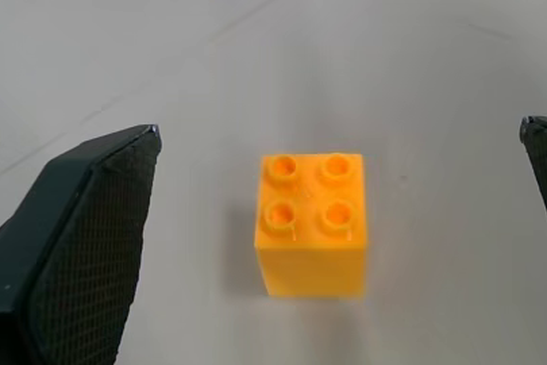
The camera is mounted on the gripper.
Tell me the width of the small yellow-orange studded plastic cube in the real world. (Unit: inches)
1.2 inches

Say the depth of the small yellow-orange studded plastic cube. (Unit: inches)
5.8 inches

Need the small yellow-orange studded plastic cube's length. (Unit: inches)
1.8 inches

